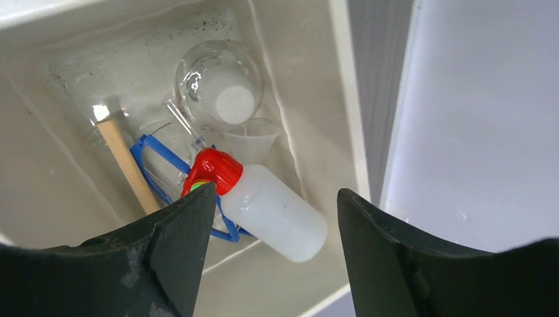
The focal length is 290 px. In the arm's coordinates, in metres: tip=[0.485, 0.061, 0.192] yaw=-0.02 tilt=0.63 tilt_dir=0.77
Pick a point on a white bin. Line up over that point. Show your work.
White bin: pixel (89, 51)
Spot straight below the gripper: (198, 108)
Offset right in the image ≈ -0.082 m
Offset up in the image ≈ 0.058 m
Image right, in the arm's axes = (cos(yaw), sin(yaw)) = (cos(-0.02), sin(-0.02)) = (1.000, -0.020)
Image up, in the arm's axes = (-sin(yaw), cos(yaw)) = (0.020, 1.000)
Move = offset right · image right + offset up · image up = -0.082 · (1.000, -0.020) + 0.058 · (0.020, 1.000) = (-0.081, 0.060) m
New position = tip + move = (0.485, 0.061) + (-0.081, 0.060) = (0.404, 0.121) m
Length of the move = √((-0.081)² + 0.060²) = 0.101 m
Lined up before moving (within 0.02 m)? 0.101 ≥ 0.02, so no
